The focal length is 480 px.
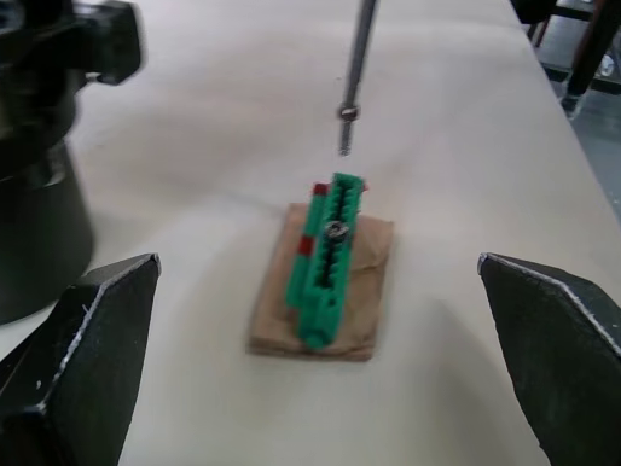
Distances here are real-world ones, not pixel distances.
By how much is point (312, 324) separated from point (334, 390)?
0.56 inches

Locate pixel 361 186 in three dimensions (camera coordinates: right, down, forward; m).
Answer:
(0.013, -0.012, 0.124)

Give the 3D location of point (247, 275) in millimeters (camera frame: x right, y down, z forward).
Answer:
(-16, 11, 121)

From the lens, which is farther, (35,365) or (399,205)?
(399,205)

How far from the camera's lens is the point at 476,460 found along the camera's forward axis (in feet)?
0.29

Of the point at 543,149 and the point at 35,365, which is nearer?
the point at 35,365

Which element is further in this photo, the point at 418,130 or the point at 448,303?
the point at 418,130

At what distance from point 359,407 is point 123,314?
0.05m

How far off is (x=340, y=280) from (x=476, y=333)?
3.5 cm

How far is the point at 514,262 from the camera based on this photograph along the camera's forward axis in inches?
3.57

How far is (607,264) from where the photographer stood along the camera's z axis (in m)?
0.13

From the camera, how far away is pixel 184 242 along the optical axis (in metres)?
0.13

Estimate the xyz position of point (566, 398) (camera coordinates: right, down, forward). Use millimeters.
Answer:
(38, 25, 73)

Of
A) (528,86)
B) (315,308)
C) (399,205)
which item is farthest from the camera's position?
(528,86)

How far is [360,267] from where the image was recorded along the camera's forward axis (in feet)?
0.39

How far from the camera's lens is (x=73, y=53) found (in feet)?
0.25

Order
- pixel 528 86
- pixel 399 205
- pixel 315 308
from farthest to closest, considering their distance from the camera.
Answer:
pixel 528 86 > pixel 399 205 > pixel 315 308

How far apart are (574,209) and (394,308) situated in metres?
0.07

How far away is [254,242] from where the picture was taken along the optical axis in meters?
0.13

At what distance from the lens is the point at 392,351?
107mm

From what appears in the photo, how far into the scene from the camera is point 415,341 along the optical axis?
10.9 cm

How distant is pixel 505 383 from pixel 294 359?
1.77 inches

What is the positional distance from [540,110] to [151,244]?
0.16 metres
